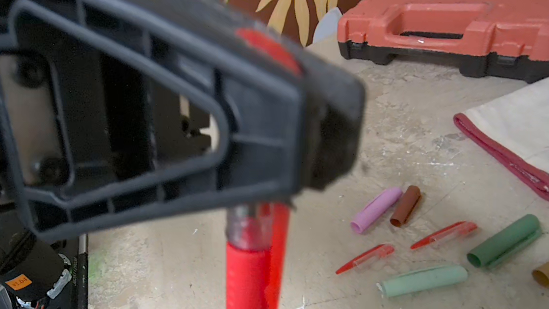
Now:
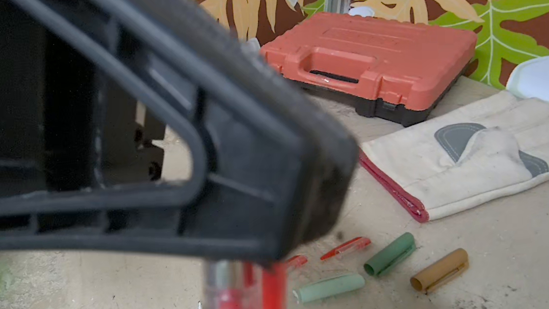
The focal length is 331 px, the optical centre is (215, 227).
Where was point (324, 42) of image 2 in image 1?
out of view
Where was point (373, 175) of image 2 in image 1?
[482, 146]
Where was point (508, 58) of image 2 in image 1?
out of view
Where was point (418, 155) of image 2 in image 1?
[548, 117]
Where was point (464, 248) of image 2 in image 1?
out of view
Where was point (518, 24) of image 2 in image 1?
out of view
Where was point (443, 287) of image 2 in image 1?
out of view
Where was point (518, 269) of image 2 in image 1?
out of view
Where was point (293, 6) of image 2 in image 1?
out of view
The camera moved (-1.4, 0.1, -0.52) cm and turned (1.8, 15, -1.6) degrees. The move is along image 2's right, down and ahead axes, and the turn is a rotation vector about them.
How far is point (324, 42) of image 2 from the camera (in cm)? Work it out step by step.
Same point in image 1: out of view, so can't triangulate
Estimated depth ~ 50.7 cm
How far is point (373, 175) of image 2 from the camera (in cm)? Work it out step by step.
Same point in image 1: (482, 146)
Lens distortion: small, but non-square pixels can throw off triangulation
Estimated depth ~ 38.4 cm
